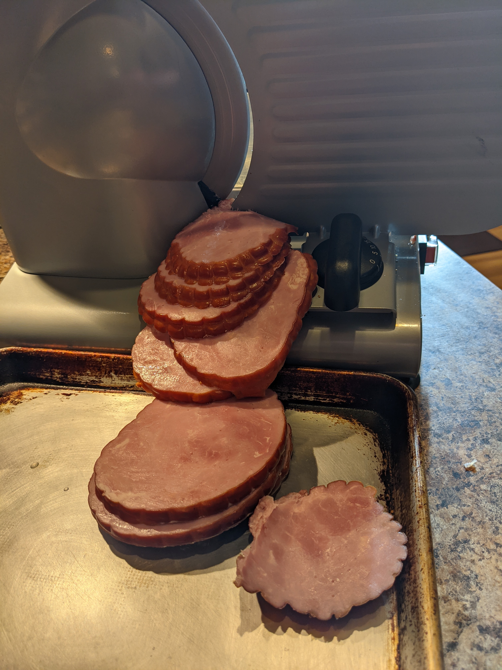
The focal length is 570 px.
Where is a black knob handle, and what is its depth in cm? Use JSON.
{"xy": [343, 263], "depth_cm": 36.7}
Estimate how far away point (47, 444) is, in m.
0.382
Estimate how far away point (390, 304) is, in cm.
37.5
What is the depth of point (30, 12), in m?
0.333
